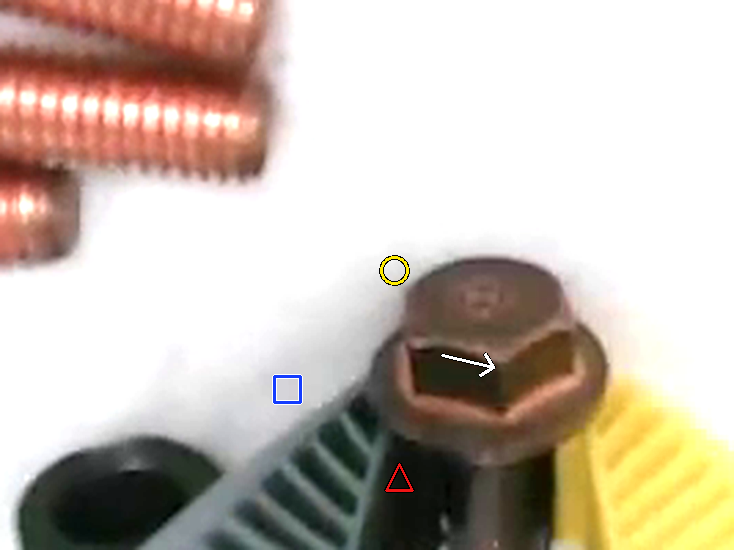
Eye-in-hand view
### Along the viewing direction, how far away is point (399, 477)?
About 11.4cm

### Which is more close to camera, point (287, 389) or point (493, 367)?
Point (493, 367)

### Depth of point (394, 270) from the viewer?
About 12.6cm

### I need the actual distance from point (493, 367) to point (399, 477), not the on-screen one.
About 1.5cm

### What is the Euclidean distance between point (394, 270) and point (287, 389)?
About 1.8cm

